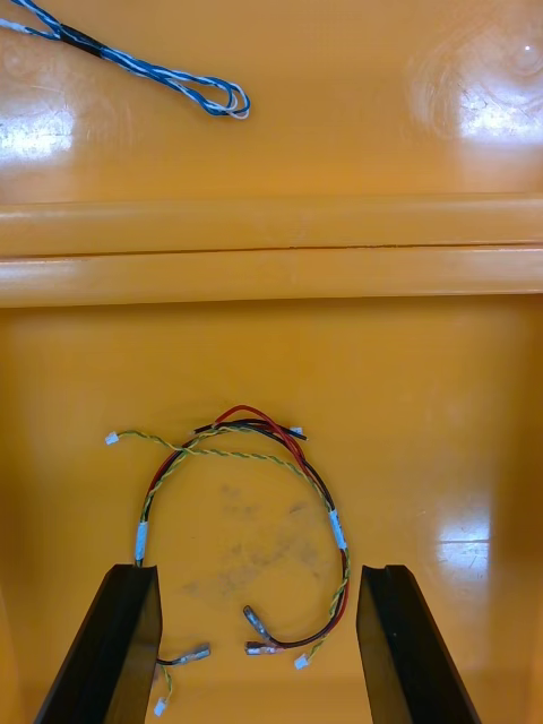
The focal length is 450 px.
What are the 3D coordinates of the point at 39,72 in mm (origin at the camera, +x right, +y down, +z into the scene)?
(-89, -116, 177)

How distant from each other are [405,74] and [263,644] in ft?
0.945

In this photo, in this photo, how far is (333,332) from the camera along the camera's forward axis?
0.673 feet

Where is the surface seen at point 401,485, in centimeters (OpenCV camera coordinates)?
(7.0, 6.3, 22.5)

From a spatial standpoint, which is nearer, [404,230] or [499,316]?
[404,230]

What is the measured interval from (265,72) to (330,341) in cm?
11.4

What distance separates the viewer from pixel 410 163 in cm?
18.8

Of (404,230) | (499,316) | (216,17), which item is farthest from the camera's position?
(499,316)

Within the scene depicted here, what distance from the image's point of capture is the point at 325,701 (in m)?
0.259

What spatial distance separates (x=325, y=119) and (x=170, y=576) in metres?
0.233

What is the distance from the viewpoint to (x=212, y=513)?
0.744ft

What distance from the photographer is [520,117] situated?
0.604 feet

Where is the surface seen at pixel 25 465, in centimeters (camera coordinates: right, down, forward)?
(-11.7, 5.1, 22.0)

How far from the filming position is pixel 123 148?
0.185 m

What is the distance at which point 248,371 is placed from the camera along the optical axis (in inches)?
8.22

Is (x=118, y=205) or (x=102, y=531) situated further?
(x=102, y=531)

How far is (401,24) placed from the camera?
0.572 feet

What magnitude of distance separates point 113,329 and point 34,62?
11.1cm

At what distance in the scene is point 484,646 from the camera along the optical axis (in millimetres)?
251

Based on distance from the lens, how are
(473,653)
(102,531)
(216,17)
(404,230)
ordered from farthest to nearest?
(473,653), (102,531), (216,17), (404,230)

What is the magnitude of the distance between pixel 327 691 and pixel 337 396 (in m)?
0.181

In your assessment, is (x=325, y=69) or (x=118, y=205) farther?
(x=325, y=69)

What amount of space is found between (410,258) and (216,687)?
260 mm
